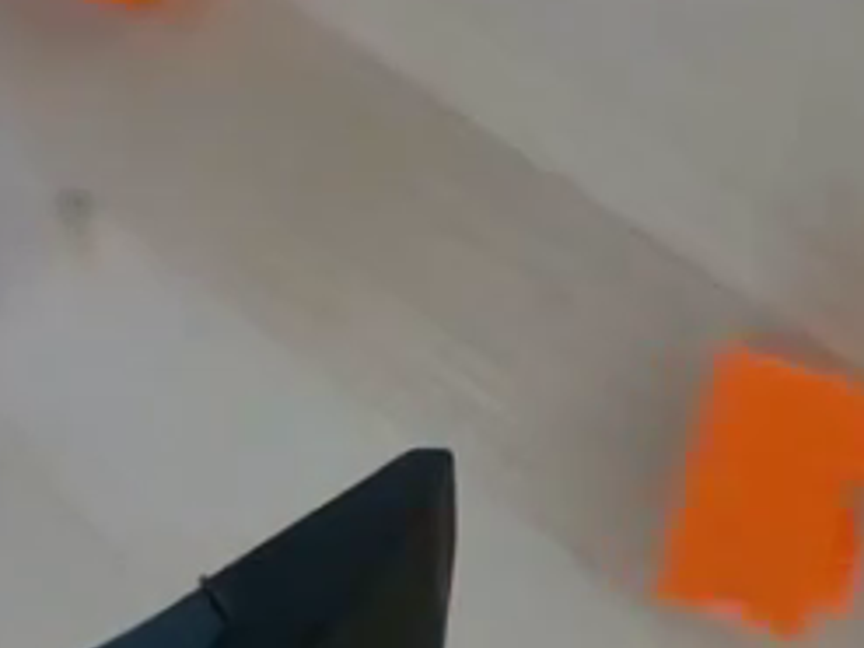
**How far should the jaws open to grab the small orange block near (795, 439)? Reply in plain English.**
I'd put it at 2.3cm.

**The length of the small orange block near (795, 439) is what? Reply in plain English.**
It's 3.5cm long.

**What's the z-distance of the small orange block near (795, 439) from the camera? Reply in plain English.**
Close to 15.3cm.

